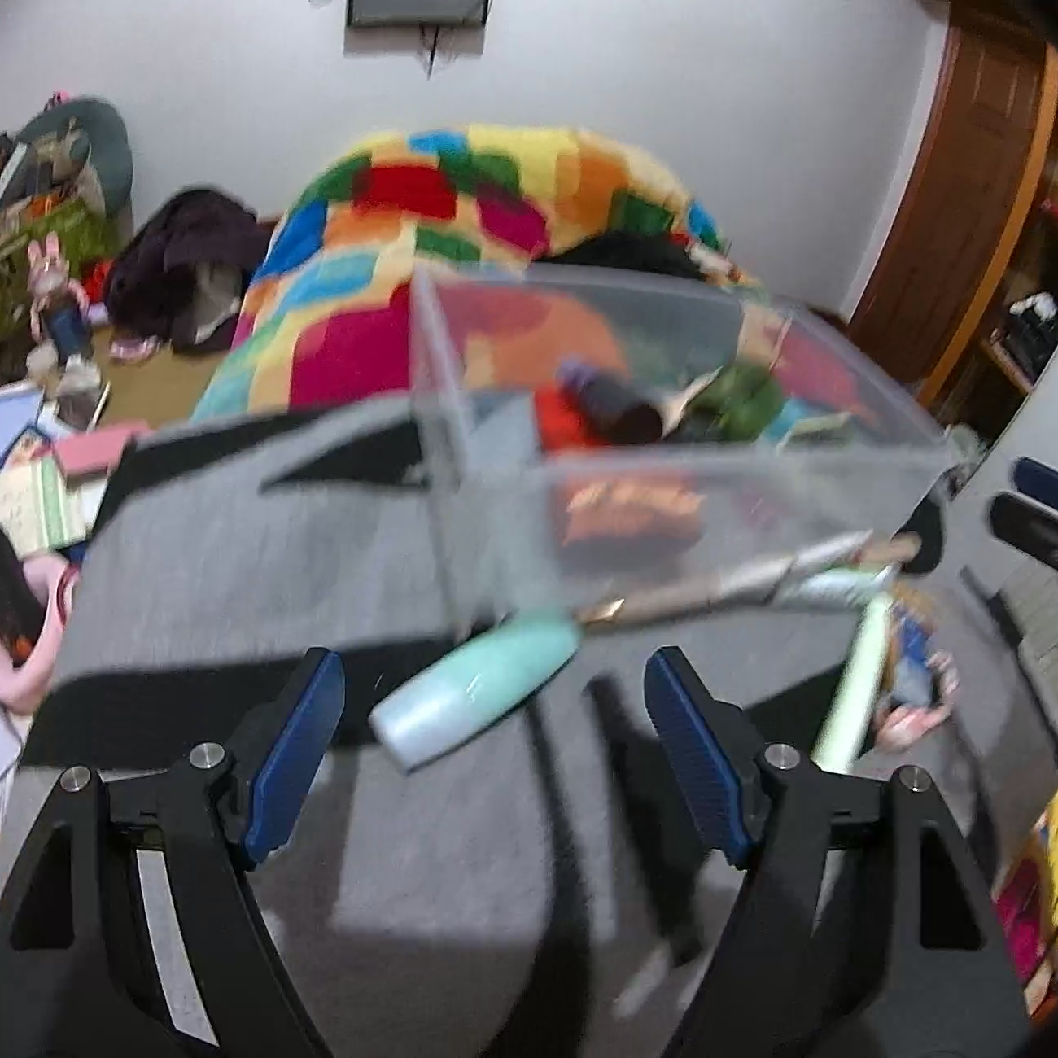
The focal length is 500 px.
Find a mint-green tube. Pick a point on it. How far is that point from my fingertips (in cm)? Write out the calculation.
Where the fingertips would meet: at (495, 655), depth ≈ 13.1 cm
Mint-green tube: at (476, 688), depth ≈ 14.4 cm
Ahead = object depth − fingertip depth = 14.4 − 13.1 = 1.3 cm
Right of the fingertips ≈ -0.6 cm
Down from the fingertips ≈ 1.4 cm
Total distance = √(ahead² + right² + down²) = √(1.3² + (-0.6)² + 1.4²) = 2.0 cm
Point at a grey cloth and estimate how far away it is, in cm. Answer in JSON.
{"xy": [234, 570], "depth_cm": 17.3}
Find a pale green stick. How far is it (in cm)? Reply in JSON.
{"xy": [857, 684], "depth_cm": 15.0}
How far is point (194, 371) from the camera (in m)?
0.671
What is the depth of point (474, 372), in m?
0.270
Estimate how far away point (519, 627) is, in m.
0.163
